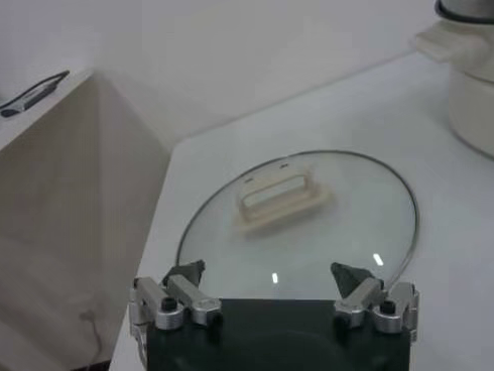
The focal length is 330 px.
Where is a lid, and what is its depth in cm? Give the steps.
Pixel: (317, 210)
Endpoints: (189, 224), (417, 224)
Size in the image = 417 - 189 = 228 px
Physical size: about 28.2 cm
Distance = focal length * physical size / size in the image = 330 * 28.2 / 228 = 40.8 cm
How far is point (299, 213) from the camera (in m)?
0.395
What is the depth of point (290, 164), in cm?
47.8
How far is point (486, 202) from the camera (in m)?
0.318
